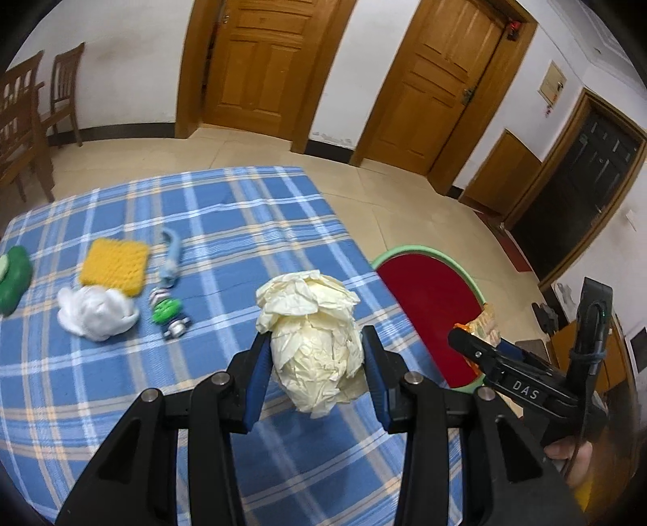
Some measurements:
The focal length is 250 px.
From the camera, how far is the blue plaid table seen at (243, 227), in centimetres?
28.4 centimetres
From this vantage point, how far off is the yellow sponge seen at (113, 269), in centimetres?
18.0 centimetres
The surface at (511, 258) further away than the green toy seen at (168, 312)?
Yep
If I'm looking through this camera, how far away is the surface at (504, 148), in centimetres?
158.9 centimetres
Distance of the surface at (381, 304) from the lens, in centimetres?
26.8 centimetres
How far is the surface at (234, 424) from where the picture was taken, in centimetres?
6.0 centimetres
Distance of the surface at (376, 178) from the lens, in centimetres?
178.0 centimetres
